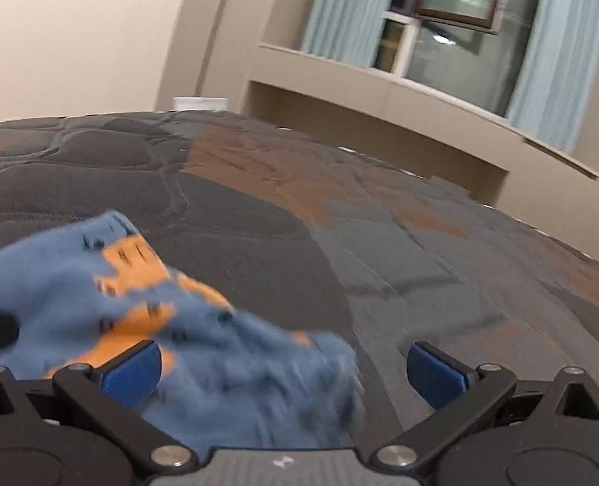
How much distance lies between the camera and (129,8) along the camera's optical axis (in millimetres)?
1488

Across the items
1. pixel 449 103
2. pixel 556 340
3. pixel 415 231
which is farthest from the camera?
pixel 449 103

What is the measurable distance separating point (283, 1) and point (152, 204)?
1.84m

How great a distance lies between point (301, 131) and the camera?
87.53 inches

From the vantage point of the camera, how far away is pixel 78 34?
1306 millimetres

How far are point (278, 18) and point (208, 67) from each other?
1.514ft

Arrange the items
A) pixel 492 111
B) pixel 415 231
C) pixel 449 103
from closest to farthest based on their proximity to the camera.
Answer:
1. pixel 415 231
2. pixel 449 103
3. pixel 492 111

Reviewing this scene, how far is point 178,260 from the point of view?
32.1 cm

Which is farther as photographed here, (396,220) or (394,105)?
(394,105)

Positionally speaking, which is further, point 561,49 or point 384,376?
point 561,49

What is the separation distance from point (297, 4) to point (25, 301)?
2.27 metres

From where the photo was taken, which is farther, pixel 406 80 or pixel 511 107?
pixel 406 80

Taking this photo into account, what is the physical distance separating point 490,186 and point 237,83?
4.593 ft

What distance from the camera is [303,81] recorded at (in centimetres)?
174.9

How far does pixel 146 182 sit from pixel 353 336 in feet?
1.09

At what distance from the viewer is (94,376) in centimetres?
8.7

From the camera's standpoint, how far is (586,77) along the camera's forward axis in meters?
1.64

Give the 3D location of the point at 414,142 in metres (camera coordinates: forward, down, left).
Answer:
(2.037, -0.566, -0.645)

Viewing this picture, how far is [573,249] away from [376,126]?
50.62 inches

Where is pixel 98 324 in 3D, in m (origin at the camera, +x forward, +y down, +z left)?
(0.174, 0.042, 0.103)

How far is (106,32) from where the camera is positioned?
56.69 inches

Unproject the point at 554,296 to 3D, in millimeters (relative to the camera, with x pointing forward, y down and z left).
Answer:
(573, 92, -457)

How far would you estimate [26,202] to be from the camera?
12.53 inches
